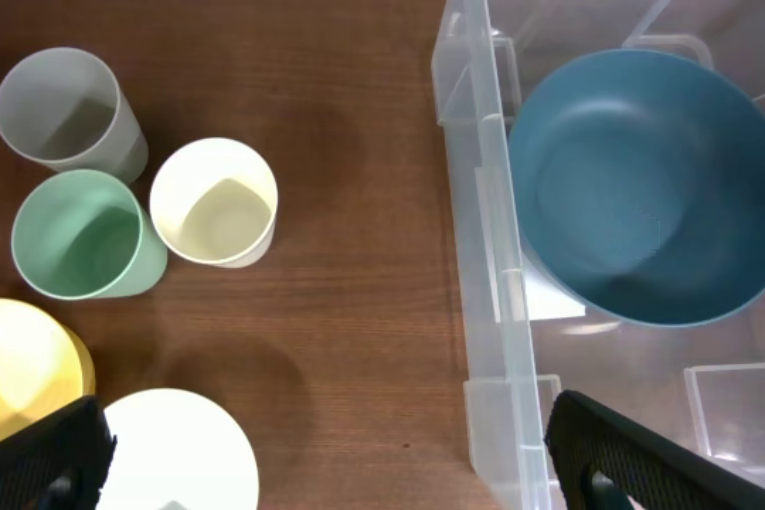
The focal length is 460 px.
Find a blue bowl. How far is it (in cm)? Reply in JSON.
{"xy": [649, 156], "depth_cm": 37.9}
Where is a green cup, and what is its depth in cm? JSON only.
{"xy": [88, 248], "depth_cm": 33.4}
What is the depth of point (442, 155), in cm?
37.8
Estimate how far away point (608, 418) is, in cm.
7.8
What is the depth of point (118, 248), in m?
0.344
